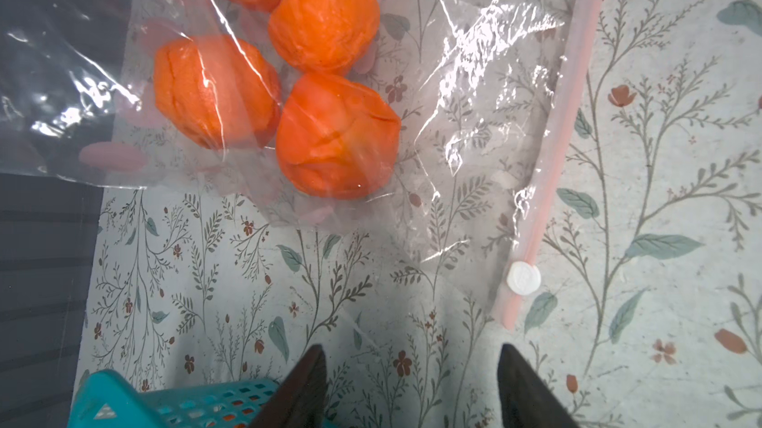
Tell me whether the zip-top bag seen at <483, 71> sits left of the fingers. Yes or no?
No

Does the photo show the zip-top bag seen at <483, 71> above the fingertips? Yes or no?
Yes

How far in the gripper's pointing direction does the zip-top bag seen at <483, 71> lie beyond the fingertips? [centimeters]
14.9 centimeters

